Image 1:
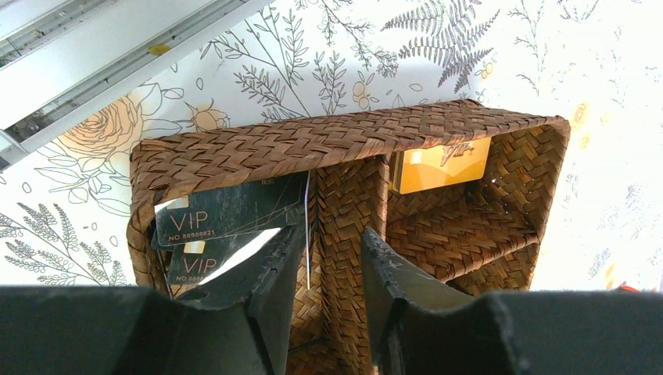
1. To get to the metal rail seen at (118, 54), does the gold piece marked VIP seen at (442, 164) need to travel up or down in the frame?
Up
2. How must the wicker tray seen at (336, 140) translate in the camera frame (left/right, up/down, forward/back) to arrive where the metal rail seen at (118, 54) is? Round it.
Left by 12 cm; up by 5 cm; forward by 2 cm
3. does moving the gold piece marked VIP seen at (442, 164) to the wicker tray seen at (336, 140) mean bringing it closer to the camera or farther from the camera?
Closer
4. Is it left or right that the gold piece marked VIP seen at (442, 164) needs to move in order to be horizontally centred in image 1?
Left
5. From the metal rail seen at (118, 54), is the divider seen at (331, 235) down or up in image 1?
Down
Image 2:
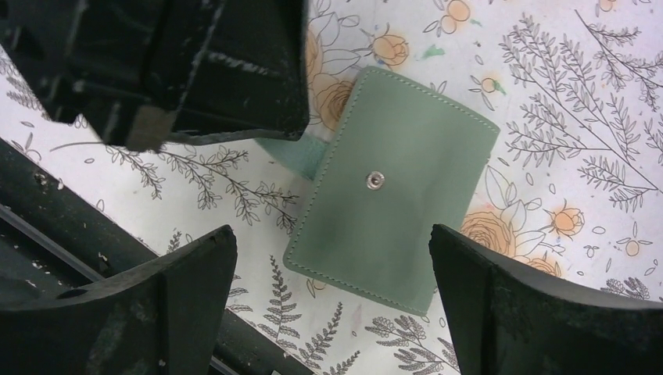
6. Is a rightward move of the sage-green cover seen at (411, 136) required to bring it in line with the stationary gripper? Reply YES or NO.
NO
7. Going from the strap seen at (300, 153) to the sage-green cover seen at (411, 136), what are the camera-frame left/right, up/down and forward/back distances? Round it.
Right by 5 cm; up by 1 cm; back by 1 cm
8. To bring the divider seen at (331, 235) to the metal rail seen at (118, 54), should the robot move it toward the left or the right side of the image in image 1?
Left
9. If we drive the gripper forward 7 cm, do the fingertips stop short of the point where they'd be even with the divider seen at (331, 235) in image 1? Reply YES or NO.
NO
